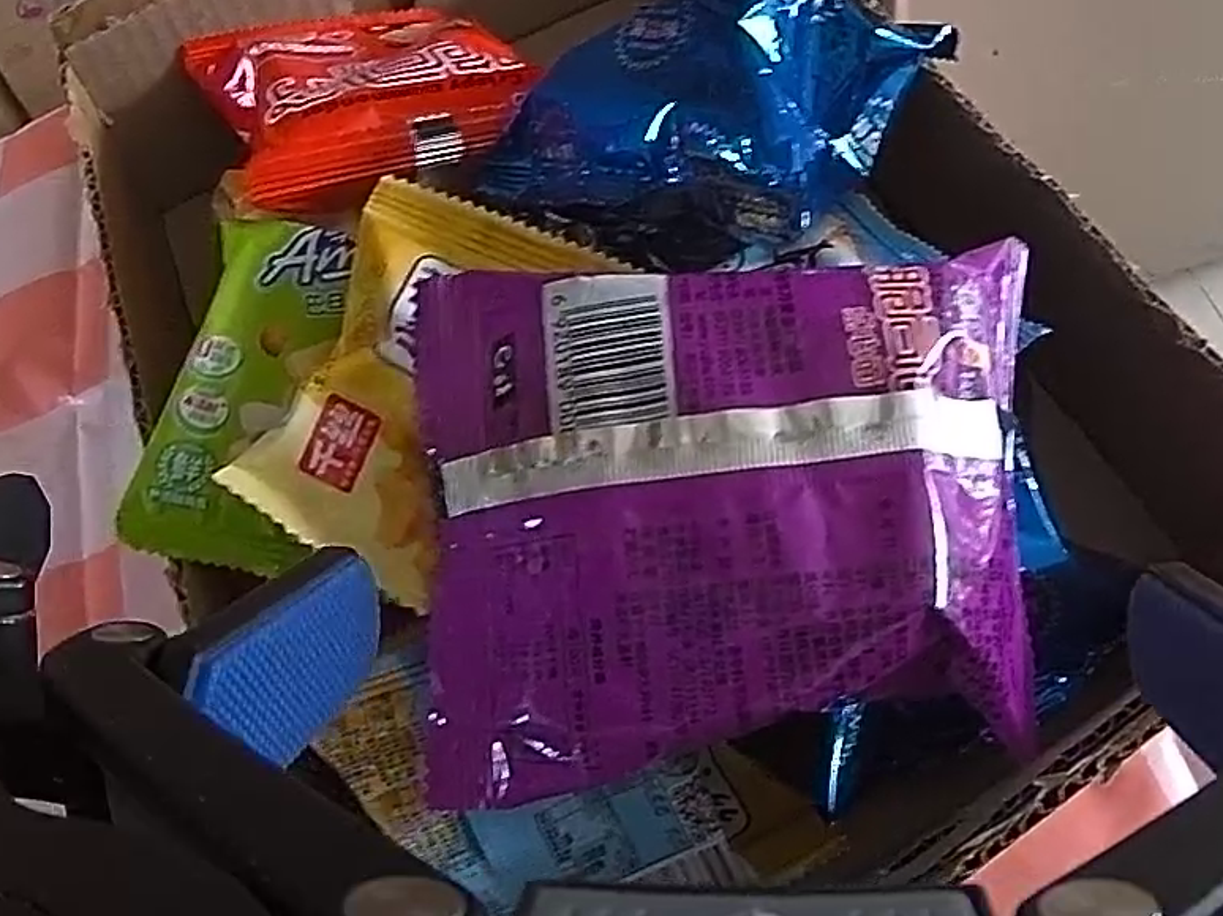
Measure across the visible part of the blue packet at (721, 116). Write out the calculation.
Actual size ≈ 6.9 cm
Endpoints: (565, 54), (865, 173)
Size in pixels = √((865 − 565)² + (173 − 54)²) = 323 px
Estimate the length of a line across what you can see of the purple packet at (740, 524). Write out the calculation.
Actual size ≈ 9.5 cm
Endpoints: (441, 542), (1012, 508)
Size in pixels = √((1012 − 441)² + (542 − 508)²) = 572 px
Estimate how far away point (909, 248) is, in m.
0.248
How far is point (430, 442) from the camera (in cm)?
20.0
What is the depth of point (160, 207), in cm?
32.5
